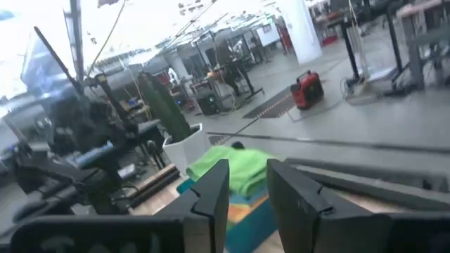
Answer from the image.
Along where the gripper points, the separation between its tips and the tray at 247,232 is 18cm.
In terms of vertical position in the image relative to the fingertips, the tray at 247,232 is further down.
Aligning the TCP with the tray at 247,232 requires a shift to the right.
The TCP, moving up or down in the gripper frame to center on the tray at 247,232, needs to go 23cm down.
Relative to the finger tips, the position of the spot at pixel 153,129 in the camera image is higher.
